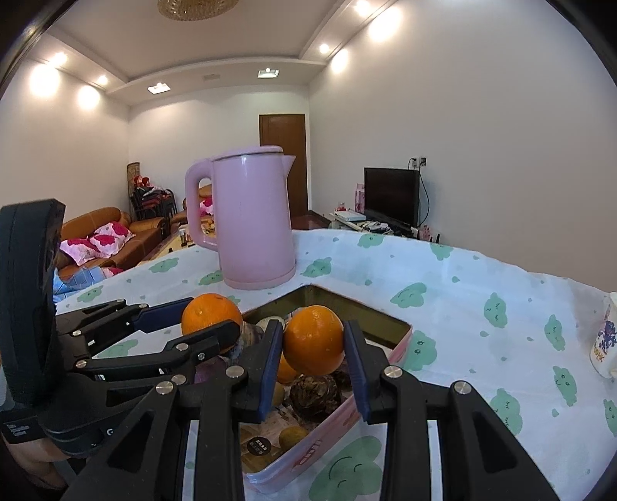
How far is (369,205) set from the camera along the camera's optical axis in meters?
2.221

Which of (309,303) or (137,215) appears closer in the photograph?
(309,303)

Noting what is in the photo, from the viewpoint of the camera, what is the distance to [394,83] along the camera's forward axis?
62.97 inches

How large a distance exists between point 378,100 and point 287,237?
7.633ft

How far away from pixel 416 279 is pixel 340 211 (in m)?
2.253

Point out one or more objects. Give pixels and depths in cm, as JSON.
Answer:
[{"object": "bench", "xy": [463, 293], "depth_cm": 31.5}]

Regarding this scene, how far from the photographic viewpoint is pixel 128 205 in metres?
3.146

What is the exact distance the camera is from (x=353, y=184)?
2.768m

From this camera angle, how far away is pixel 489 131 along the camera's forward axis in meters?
0.937

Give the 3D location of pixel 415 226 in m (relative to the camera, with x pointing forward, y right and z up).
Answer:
(1.660, 0.791, 0.285)

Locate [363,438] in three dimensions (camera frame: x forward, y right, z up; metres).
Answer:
(0.147, 0.041, -0.137)

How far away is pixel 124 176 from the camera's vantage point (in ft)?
9.812

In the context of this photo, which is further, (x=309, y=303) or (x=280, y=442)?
(x=309, y=303)

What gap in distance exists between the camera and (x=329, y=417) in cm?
12.6

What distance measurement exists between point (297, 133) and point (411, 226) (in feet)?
10.875

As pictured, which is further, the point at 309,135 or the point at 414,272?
the point at 309,135

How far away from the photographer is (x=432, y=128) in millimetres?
1394

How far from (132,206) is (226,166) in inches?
166.96
